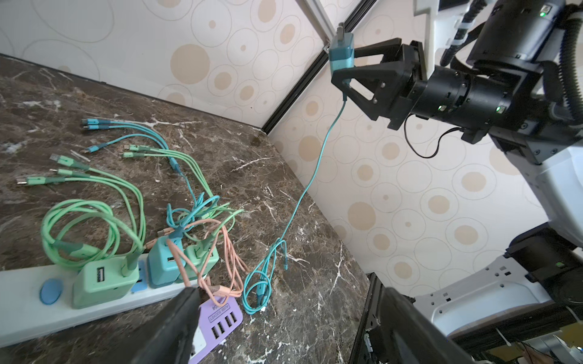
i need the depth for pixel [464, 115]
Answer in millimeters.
Maybe 247 mm.
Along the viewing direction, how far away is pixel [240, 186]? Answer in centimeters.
53 cm from the camera.
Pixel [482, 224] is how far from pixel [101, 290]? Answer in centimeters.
About 88 cm.
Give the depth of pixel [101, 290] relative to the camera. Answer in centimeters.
It's about 18 cm away.
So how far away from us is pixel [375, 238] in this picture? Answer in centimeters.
Estimated at 77 cm.
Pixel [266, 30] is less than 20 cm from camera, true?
No.
